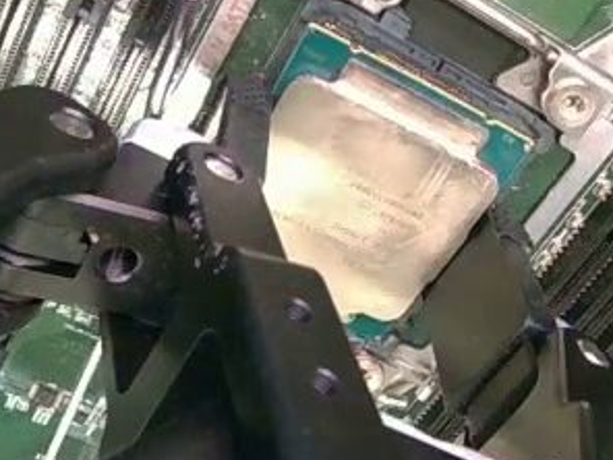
Input: Tell me whether the point at (344,46) is closer to the camera than the point at (83,183).
Output: no
Input: Tell me whether the point at (402,187) is closer to the camera than the point at (25,342).
Output: yes
Input: Depth estimate for the cpu located at (380,175), please. Answer in millimetres.
Output: roughly 141 millimeters
Input: depth from camera for the point at (344,108)
Answer in millimetres.
Output: roughly 134 millimeters
Input: I want to know how far the point at (384,1) is from the camera. Answer in millimetres.
Output: roughly 137 millimeters
Input: What's the z-distance of the point at (611,189) from the camera, in millimetres?
Output: roughly 157 millimeters
